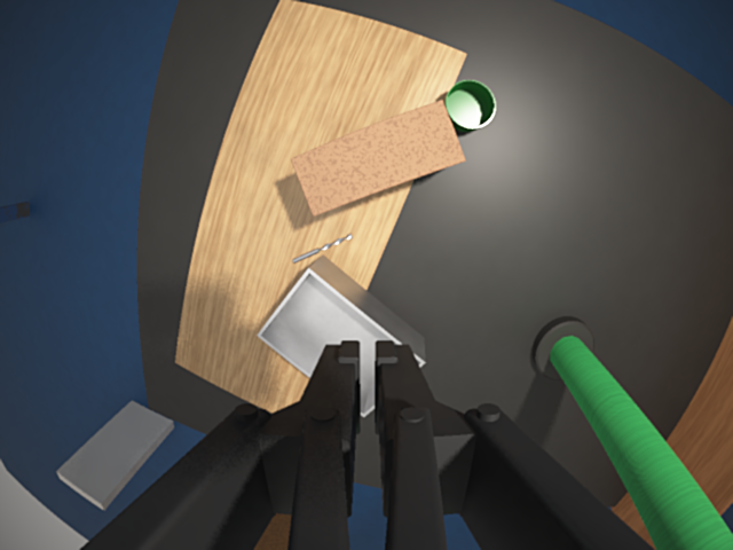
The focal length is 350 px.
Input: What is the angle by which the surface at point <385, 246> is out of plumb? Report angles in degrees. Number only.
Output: 89
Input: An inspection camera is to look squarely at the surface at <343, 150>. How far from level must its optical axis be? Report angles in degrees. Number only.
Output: 90
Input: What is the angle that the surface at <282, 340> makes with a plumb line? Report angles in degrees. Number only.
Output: 0
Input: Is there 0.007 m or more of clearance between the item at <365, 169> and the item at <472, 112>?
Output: yes
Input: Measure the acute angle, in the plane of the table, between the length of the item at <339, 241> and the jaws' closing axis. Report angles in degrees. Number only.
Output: 24
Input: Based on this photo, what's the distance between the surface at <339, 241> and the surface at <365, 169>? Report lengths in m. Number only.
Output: 0.144
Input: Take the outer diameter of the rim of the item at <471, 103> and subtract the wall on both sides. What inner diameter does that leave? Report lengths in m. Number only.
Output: 0.051
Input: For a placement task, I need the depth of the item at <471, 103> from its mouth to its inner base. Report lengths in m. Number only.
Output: 0.039
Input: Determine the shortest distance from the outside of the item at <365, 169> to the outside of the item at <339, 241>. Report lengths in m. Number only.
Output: 0.036
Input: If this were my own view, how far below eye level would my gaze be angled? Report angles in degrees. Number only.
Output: 72
